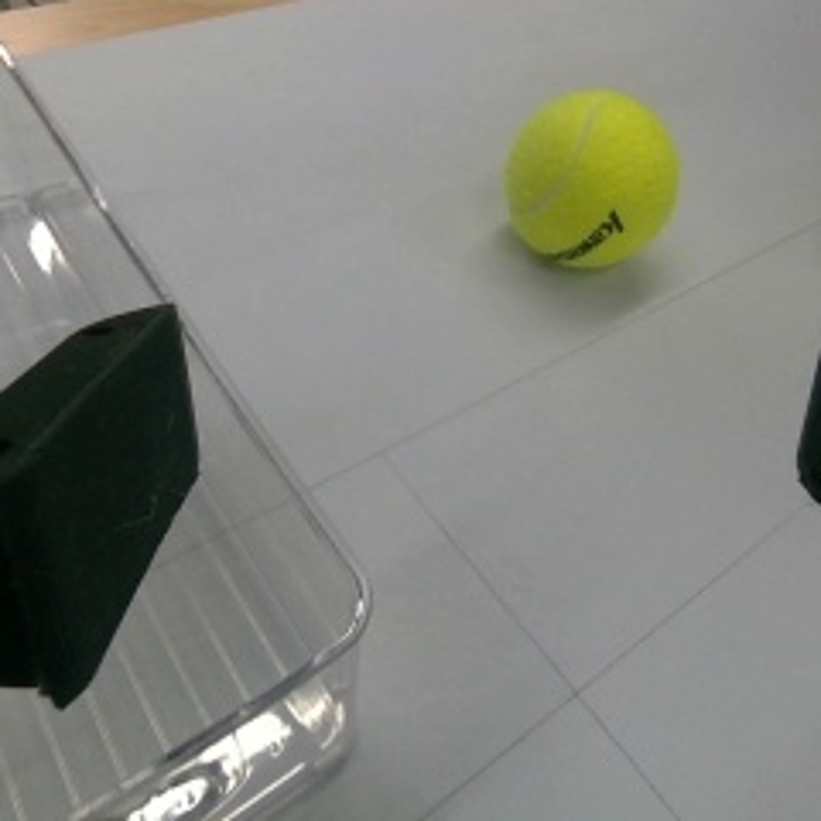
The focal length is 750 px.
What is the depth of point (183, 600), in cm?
19.6
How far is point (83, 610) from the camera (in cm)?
7.3
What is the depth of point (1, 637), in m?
0.069
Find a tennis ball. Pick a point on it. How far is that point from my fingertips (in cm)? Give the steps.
Where the fingertips would meet: at (484, 378), depth ≈ 10.8 cm
Tennis ball: at (590, 179), depth ≈ 25.9 cm
Forward = object depth - fingertip depth = 25.9 - 10.8 = 15.1 cm
Right of the fingertips ≈ 4.4 cm
Down from the fingertips ≈ -7.6 cm
Distance = sqrt(forward^2 + right^2 + down^2) = sqrt(15.1^2 + 4.4^2 + (-7.6)^2) = 17.5 cm
